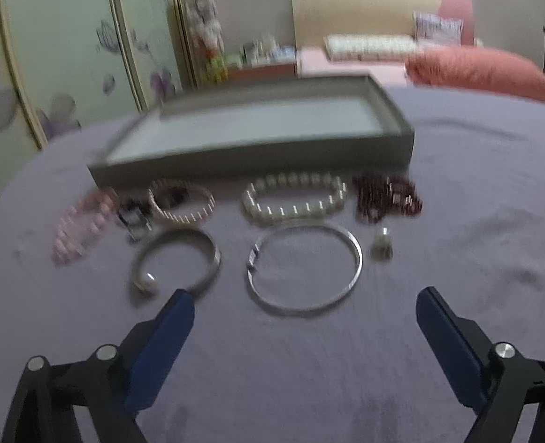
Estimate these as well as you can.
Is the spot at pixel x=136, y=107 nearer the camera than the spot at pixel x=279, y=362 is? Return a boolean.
False

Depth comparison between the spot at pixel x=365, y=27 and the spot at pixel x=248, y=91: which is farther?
spot at pixel x=365, y=27

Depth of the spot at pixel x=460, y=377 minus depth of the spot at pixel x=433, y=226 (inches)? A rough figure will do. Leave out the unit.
-5

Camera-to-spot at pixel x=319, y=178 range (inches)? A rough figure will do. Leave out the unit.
9

